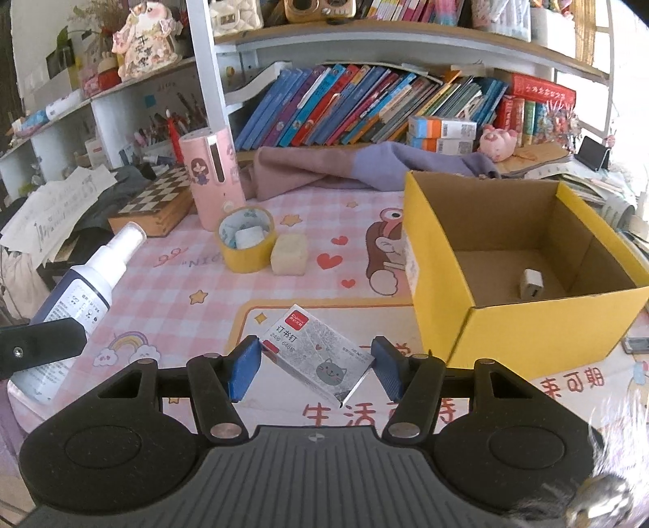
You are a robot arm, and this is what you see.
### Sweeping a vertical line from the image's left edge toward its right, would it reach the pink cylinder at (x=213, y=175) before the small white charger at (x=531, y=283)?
yes

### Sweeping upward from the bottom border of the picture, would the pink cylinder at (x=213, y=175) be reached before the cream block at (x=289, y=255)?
no

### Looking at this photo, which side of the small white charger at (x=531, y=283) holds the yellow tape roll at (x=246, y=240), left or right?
left

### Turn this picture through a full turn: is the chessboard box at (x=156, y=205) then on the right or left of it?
left

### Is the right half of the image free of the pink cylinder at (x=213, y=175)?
yes

